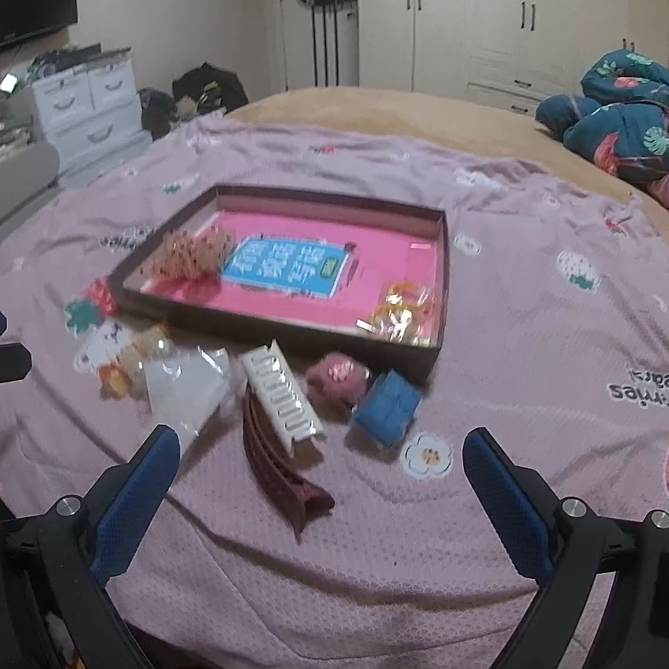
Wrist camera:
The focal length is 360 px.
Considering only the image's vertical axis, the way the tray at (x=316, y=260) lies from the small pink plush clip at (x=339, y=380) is up.
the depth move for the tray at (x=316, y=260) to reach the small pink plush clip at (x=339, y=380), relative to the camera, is closer
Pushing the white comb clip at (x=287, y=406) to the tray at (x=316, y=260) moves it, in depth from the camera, farther
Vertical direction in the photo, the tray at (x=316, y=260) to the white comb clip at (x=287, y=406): down.
